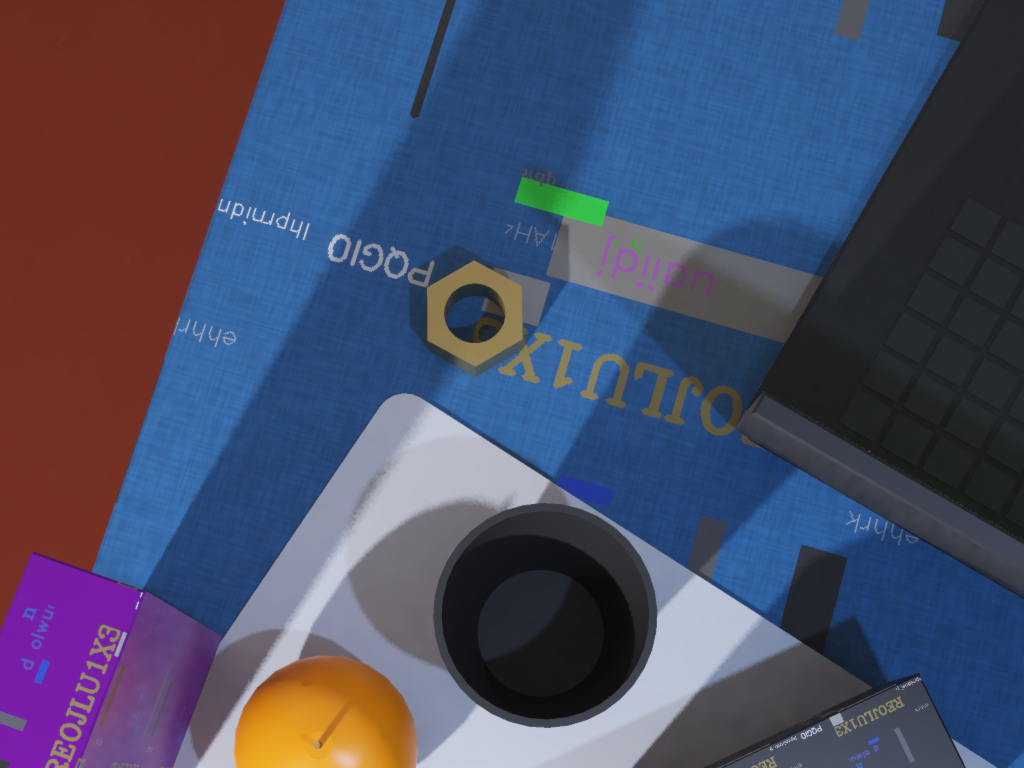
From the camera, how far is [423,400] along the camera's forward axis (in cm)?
81.1

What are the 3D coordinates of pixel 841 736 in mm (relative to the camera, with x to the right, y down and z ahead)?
(118, 126, 705)

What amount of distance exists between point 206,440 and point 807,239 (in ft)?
0.866

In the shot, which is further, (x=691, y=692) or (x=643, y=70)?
(x=643, y=70)

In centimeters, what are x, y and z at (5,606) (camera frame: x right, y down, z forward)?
(-40.5, 17.8, 157.4)

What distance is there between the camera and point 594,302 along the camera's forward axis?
0.821 m

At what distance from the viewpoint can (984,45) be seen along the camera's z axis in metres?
0.833

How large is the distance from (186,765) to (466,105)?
11.70 inches

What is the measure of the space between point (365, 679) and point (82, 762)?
0.149 metres

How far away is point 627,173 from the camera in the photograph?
83.3 centimetres

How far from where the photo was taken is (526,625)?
2.585 ft

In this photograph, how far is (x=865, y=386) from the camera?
802mm

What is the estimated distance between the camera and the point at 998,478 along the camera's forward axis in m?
0.794

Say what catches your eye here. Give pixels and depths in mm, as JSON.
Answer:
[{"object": "cup", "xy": [545, 615], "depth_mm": 789}]

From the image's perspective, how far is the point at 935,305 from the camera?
809mm

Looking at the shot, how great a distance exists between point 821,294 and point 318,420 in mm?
213

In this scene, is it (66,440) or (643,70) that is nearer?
(643,70)

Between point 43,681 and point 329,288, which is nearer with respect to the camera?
point 43,681
